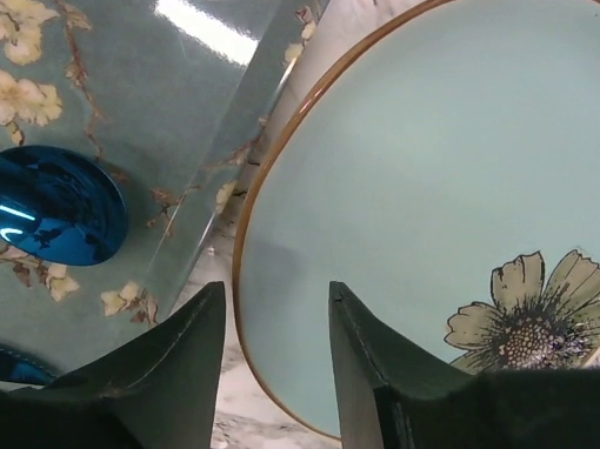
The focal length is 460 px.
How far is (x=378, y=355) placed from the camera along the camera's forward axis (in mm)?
85

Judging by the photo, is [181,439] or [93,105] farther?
[93,105]

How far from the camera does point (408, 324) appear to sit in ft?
0.689

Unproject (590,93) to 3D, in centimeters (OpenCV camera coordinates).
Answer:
(11.1, -5.0, 17.7)

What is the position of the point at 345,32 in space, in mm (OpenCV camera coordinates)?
(17, -72, 173)

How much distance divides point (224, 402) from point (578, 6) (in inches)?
8.27

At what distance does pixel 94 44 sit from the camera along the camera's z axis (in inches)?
5.78

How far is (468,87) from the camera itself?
165mm

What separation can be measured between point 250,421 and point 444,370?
16.6 cm

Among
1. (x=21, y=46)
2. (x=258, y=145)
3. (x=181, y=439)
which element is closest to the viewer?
(x=181, y=439)

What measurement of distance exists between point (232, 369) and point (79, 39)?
0.145 metres

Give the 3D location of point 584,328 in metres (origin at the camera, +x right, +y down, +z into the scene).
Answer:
(0.142, 0.052, 0.230)

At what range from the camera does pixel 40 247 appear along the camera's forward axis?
14.1 cm

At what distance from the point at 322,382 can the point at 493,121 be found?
125 millimetres

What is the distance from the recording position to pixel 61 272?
6.59 inches

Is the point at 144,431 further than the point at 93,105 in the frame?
No

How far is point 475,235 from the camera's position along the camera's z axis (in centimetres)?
20.2

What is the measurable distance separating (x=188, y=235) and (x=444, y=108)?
4.06 inches

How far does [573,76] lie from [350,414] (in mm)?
154

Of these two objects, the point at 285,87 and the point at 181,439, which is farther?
the point at 285,87

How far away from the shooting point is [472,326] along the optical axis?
22.0cm

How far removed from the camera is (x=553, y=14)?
0.155 meters

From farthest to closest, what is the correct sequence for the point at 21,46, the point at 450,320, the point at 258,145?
1. the point at 450,320
2. the point at 258,145
3. the point at 21,46
